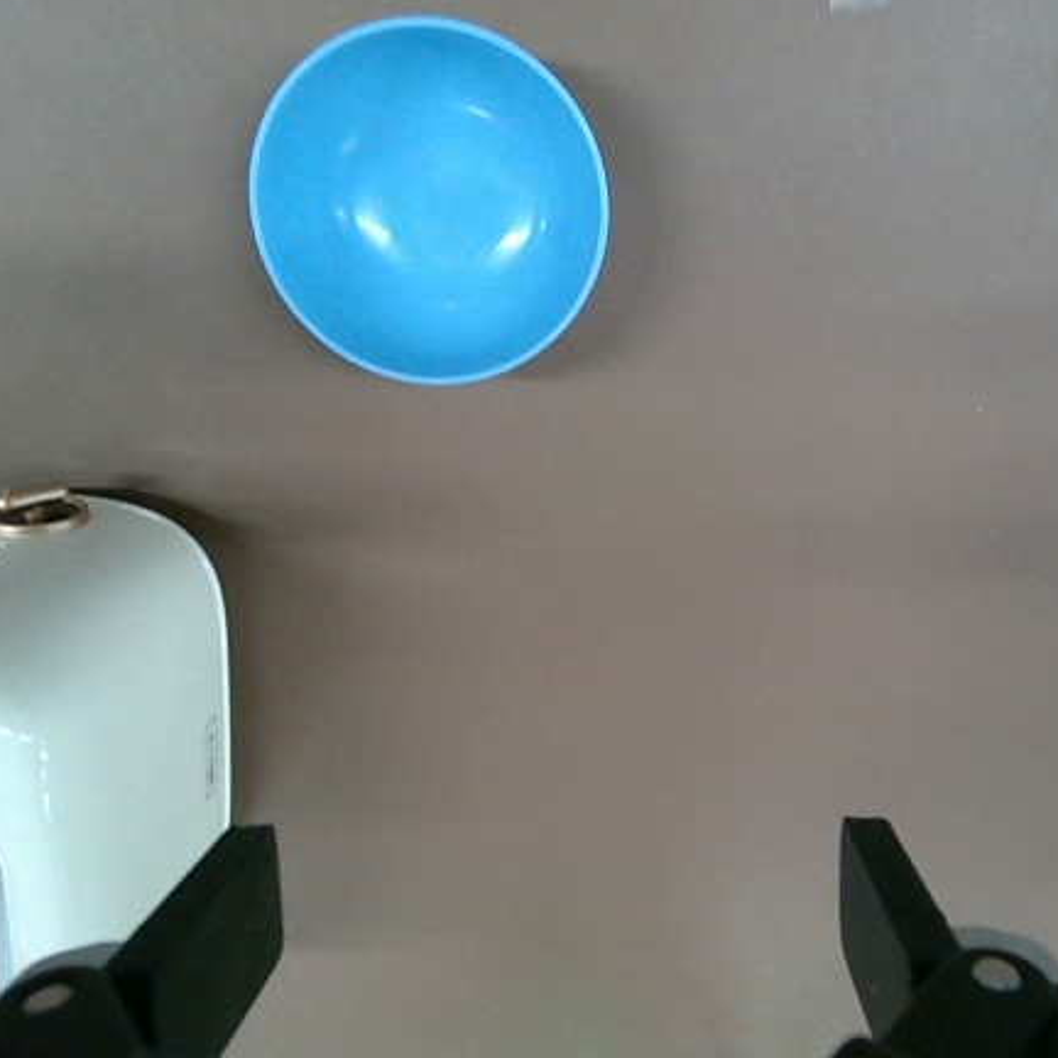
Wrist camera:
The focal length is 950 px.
If the two vertical halves of the frame changed places, would the white appliance located at (33,728) be found to the right of the centre line?
[A] no
[B] yes
B
Reading the photo right to left like a line of Arabic text, do you come to the white appliance located at (33,728) after or before the photo's centre?
[A] before
[B] after
B
